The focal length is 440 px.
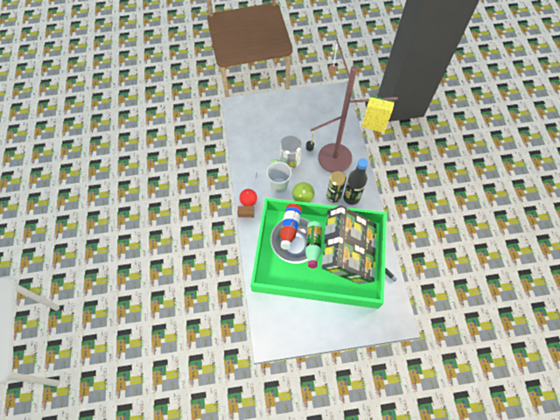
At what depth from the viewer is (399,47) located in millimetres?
2358

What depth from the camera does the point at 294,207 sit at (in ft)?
4.589

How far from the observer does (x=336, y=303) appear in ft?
4.488

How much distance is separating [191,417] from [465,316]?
4.781 feet

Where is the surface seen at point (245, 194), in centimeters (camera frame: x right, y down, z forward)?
(-11.6, -5.2, 147.0)

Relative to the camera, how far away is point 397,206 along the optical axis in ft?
8.328

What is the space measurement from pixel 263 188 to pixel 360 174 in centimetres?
36.3

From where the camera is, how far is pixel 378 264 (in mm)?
1408

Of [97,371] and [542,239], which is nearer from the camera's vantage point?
[97,371]

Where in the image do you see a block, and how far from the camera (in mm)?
[245,212], 1472 mm

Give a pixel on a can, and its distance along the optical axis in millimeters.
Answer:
(290, 150), 1482 millimeters

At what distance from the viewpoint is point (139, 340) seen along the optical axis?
221.2 centimetres

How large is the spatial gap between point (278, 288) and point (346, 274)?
0.679 ft

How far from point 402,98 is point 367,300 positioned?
5.462ft

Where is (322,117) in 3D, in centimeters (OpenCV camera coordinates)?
(16.3, -35.4, 167.7)

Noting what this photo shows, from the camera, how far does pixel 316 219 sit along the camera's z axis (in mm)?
1490

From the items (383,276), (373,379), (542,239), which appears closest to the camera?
(383,276)

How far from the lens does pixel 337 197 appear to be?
1.478 metres

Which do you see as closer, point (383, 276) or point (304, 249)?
point (383, 276)

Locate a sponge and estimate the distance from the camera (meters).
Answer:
(377, 114), 1.265 meters

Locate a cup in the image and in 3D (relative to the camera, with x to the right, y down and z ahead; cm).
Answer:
(278,175), at (-0.4, -12.2, 154.5)
